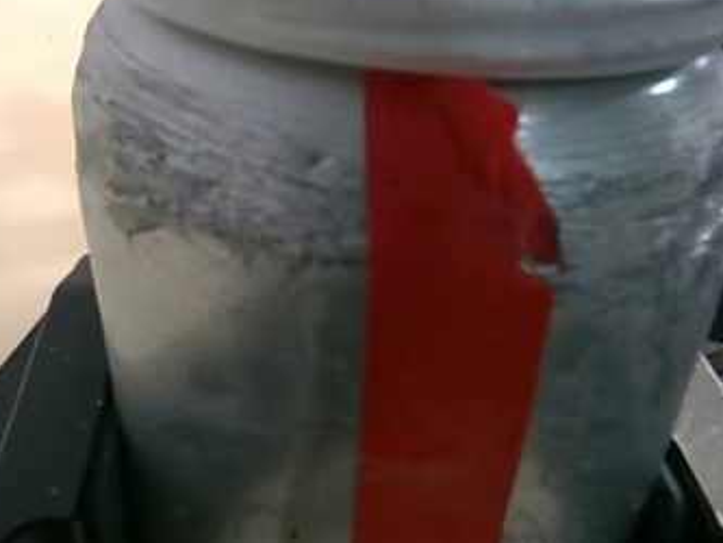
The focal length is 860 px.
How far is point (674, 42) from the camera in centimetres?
5.7

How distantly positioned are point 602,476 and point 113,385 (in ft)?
0.12

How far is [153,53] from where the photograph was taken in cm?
5.6

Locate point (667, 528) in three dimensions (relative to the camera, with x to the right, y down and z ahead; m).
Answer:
(0.021, 0.018, 0.065)

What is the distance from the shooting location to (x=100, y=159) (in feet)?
0.19

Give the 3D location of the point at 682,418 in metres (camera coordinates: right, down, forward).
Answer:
(0.024, 0.011, 0.070)

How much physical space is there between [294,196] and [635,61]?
0.077 ft

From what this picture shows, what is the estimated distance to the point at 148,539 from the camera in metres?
0.07

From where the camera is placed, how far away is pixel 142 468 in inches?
2.56

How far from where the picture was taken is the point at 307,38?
0.171 ft

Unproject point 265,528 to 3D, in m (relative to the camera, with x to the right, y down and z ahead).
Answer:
(-0.007, 0.018, 0.061)

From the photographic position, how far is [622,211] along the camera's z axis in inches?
2.27

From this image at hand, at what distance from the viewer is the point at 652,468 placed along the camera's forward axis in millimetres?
65

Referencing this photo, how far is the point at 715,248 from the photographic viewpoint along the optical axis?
0.06 meters

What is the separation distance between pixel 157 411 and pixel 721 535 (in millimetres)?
39

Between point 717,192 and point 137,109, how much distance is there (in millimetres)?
40

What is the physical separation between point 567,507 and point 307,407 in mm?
20
